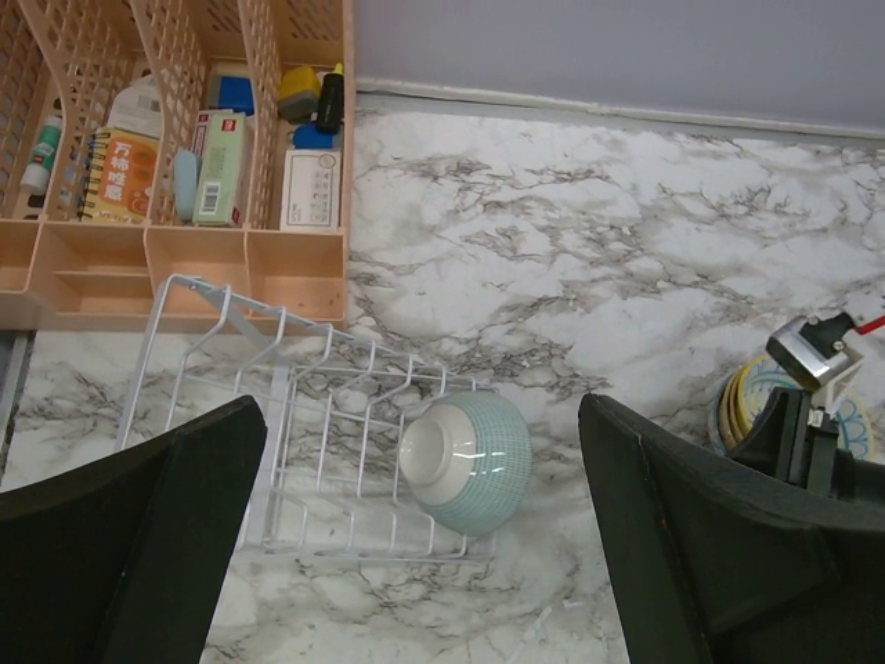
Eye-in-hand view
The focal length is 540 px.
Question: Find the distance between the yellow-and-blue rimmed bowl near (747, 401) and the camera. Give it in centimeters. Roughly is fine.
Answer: Close to 48 cm.

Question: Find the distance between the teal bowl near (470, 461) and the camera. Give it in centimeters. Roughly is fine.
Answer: Close to 38 cm.

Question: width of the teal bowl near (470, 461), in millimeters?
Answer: The teal bowl near (470, 461): about 98 mm.

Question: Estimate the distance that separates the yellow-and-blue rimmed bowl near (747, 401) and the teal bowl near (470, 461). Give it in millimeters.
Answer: ~269 mm

